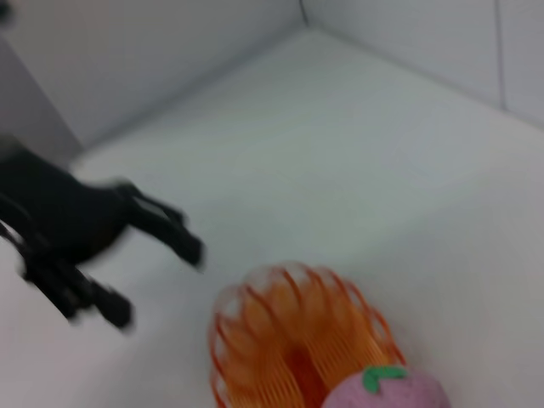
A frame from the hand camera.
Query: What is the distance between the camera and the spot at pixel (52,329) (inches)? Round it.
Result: It's 24 in away.
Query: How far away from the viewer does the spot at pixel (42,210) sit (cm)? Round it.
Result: It's about 36 cm away.
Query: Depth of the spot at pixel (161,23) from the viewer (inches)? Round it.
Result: The camera is 33 in from the spot at pixel (161,23).
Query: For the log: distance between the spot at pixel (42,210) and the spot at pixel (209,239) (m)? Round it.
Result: Roughly 0.29 m in a straight line.
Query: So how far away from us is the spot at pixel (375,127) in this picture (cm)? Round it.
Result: Roughly 68 cm from the viewpoint.
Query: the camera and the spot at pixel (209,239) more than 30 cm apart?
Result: yes
